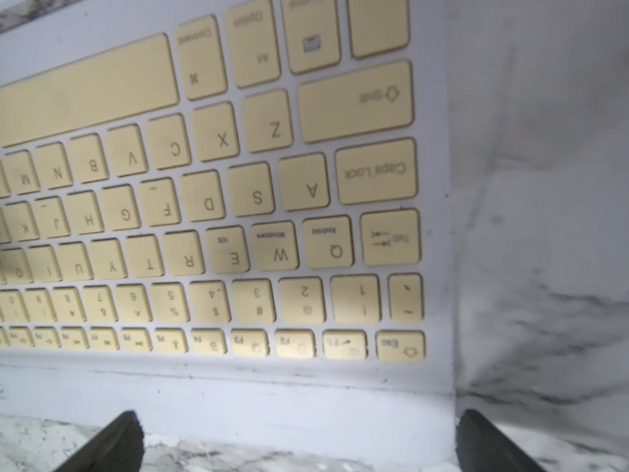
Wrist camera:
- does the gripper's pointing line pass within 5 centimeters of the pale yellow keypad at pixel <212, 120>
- no
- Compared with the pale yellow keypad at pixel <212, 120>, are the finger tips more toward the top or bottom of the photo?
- bottom
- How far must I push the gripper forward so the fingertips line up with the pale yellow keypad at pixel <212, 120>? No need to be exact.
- about 4 centimeters
